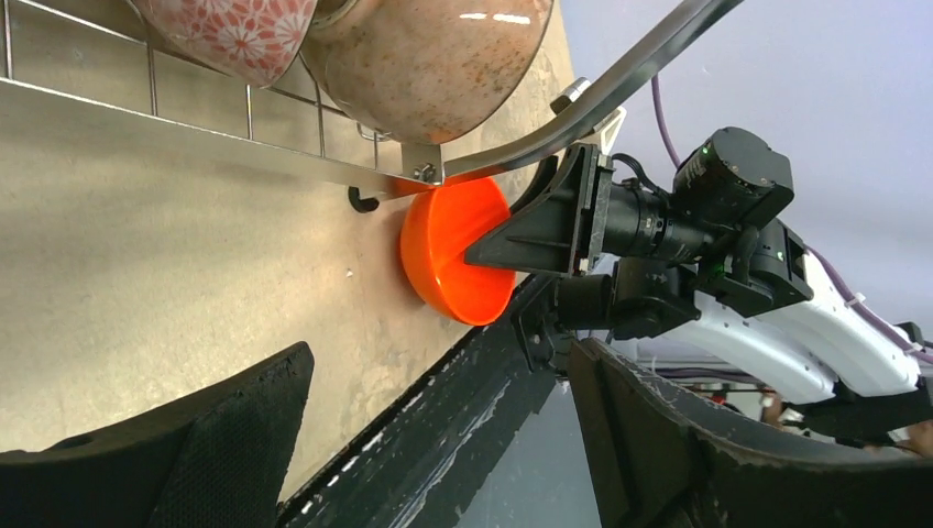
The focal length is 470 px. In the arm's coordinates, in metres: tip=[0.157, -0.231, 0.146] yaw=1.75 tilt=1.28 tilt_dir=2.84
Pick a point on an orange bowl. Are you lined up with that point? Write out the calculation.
Orange bowl: pixel (454, 213)
Where the gripper would land, going straight down: (204, 349)
Offset right in the picture ~ 0.149 m
Offset up in the picture ~ 0.099 m
Picture right, in the arm's axes = (cos(yaw), sin(yaw)) = (cos(1.75), sin(1.75)) = (-0.178, 0.984)
Picture up, in the arm's axes = (-sin(yaw), cos(yaw)) = (-0.984, -0.178)
Move = offset right * picture right + offset up * picture up = 0.149 * (-0.178, 0.984) + 0.099 * (-0.984, -0.178) = (-0.124, 0.129) m
Goal = tip + move = (0.157, -0.231) + (-0.124, 0.129) = (0.033, -0.102) m
Distance to move = sqrt((-0.124)**2 + 0.129**2) = 0.179 m
Lined up (within 0.02 m)? 0.179 >= 0.02, so no
